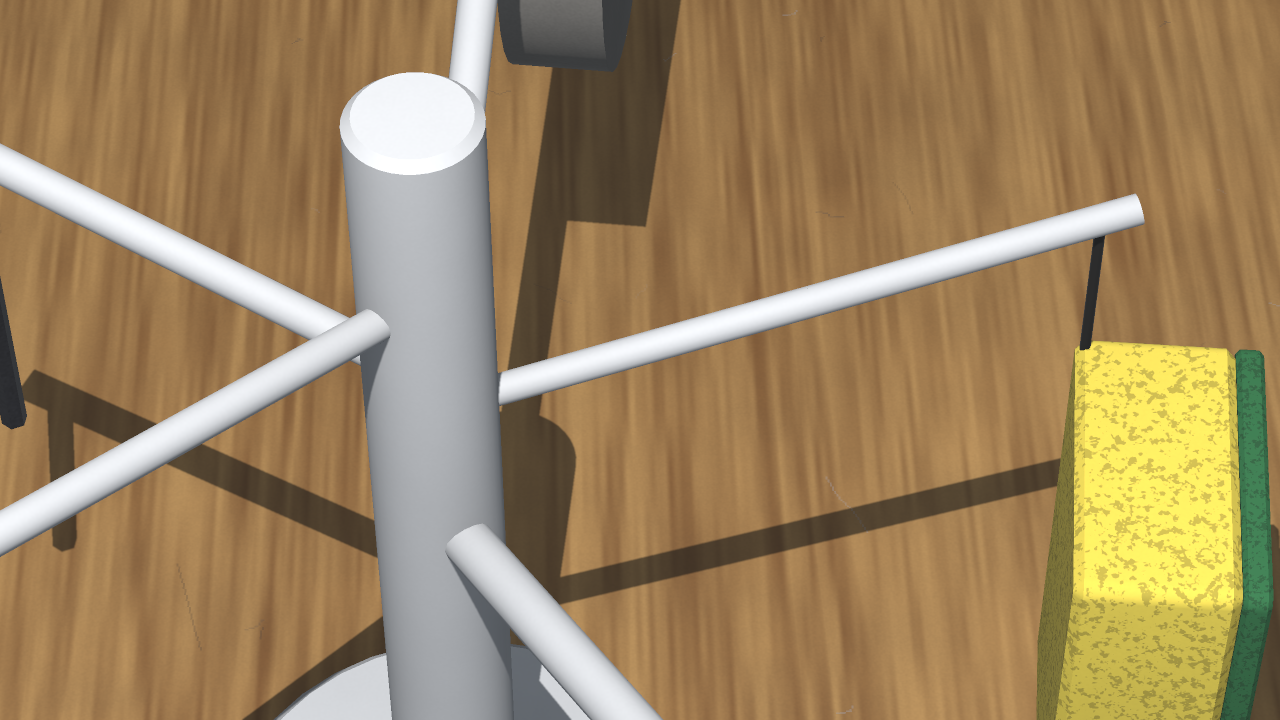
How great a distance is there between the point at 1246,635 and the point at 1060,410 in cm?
22.4

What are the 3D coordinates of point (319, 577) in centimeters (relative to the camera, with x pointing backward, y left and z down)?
(-93.4, 8.1, 5.5)

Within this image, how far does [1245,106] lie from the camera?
41.23 inches

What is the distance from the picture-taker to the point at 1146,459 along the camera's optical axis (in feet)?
2.52

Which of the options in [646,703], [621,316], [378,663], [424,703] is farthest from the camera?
[621,316]

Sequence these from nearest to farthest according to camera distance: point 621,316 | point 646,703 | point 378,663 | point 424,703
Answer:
point 646,703, point 424,703, point 378,663, point 621,316

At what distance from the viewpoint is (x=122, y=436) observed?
0.97 m

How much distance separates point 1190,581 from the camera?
747mm

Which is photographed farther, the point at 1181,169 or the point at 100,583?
the point at 1181,169

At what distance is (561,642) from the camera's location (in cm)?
73.6

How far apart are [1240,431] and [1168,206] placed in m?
0.26

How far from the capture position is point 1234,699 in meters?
0.77

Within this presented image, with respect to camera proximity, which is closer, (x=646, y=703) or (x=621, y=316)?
(x=646, y=703)

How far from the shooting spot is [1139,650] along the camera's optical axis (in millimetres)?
758

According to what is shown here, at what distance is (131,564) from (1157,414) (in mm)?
290

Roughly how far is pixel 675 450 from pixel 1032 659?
0.366 ft

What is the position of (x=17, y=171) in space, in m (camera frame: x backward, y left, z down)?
(-0.754, 0.127, -0.039)

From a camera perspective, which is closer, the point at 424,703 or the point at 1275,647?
the point at 424,703

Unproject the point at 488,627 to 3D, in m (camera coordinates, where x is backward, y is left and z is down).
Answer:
(-0.796, 0.033, 0.058)

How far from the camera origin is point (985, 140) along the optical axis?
1.04 metres

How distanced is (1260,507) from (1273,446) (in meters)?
0.21

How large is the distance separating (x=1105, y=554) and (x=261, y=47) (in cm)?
39.6

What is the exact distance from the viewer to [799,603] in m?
0.93
